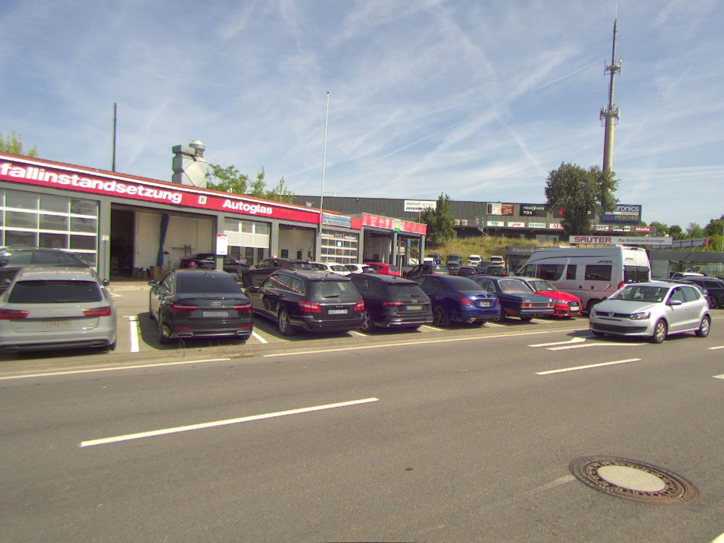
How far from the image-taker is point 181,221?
28349 mm

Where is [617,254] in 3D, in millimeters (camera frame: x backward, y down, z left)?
(-16245, -604, -9428)

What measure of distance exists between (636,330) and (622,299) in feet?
3.53

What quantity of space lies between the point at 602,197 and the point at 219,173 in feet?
171

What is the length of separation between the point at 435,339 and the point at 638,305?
553cm

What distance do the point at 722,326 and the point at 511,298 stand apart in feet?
21.6

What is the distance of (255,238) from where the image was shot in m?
25.8

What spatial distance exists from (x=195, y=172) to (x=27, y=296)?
3107 centimetres

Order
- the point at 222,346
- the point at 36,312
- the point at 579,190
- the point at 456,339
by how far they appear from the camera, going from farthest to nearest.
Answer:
1. the point at 579,190
2. the point at 456,339
3. the point at 222,346
4. the point at 36,312

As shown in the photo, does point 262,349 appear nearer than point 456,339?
Yes

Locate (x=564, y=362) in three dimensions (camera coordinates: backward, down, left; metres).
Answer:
(-7.68, 1.52, -3.52)

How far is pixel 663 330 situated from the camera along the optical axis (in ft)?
36.2

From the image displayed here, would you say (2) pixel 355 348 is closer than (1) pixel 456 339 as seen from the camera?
Yes

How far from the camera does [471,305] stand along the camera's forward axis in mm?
12479

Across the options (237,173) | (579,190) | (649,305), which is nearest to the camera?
(649,305)

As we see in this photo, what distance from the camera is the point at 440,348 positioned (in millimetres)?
8998

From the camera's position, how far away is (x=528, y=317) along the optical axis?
1509cm

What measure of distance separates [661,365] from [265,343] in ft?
23.4

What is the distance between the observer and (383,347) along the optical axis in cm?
887

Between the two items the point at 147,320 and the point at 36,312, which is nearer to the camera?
the point at 36,312

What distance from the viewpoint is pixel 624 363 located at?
7.70 meters

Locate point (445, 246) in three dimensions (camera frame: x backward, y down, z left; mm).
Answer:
(-68566, -3718, -12805)

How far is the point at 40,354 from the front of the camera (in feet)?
23.6
